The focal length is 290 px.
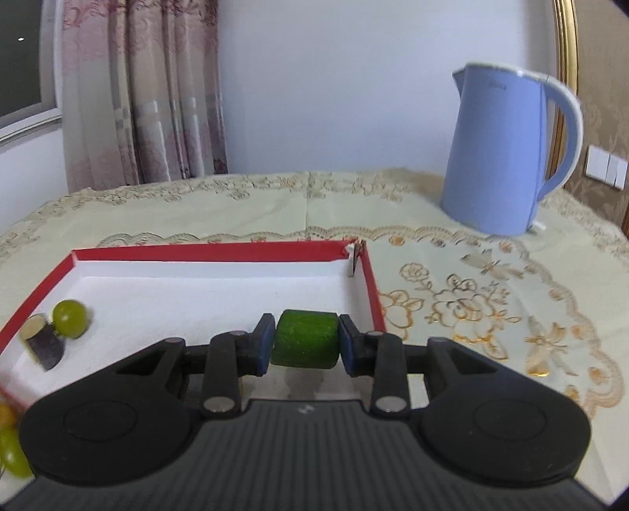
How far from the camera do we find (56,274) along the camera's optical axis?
0.230 m

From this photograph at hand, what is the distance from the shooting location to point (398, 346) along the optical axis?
83 mm

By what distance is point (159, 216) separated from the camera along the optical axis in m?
0.401

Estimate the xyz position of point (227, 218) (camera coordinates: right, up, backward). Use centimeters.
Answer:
(-10.4, 4.1, -38.4)

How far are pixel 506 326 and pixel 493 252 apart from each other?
0.424 ft

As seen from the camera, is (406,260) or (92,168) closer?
(406,260)

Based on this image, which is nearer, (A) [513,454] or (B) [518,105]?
(A) [513,454]

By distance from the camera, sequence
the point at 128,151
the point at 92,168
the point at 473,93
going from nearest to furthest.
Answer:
the point at 473,93 < the point at 92,168 < the point at 128,151

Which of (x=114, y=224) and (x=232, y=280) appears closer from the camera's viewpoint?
(x=232, y=280)

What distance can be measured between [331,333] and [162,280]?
0.674 feet

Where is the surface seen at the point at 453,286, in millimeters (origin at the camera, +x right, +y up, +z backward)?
(141, -35, -252)

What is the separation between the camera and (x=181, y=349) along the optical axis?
82 mm

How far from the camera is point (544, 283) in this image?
23.9cm

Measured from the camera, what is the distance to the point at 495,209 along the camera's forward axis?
0.329m

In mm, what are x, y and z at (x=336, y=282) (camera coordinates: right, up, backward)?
(28, -29, -254)

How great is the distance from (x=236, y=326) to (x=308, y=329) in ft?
0.355

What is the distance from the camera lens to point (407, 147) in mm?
918

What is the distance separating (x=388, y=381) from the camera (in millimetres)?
65

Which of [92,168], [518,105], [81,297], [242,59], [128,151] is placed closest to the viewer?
[81,297]

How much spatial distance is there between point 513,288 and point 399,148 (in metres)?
0.806

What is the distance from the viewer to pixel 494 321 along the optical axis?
205mm

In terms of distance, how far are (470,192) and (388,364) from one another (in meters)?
0.356

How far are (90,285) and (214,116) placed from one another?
3.427 ft
